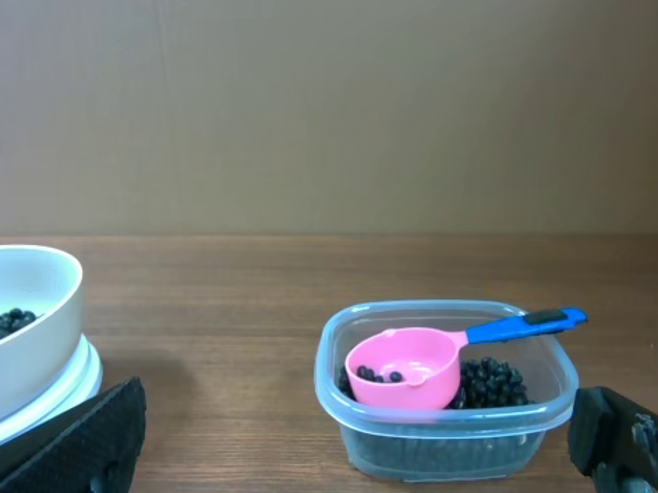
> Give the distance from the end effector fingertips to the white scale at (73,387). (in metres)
Approx. 0.308 meters.
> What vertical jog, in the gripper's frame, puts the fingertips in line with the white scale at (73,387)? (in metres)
Down by 0.153 meters.
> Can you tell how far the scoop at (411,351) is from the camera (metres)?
Approx. 0.311 meters.
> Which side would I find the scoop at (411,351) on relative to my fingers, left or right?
Right.
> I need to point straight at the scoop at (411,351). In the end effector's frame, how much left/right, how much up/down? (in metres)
Right by 0.031 meters; down by 0.127 meters.
